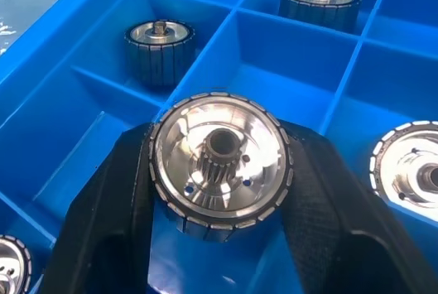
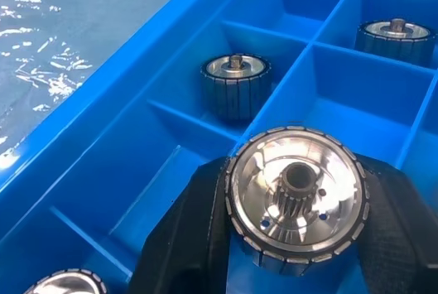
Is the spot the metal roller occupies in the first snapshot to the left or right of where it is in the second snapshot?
left
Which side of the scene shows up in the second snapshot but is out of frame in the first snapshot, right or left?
left
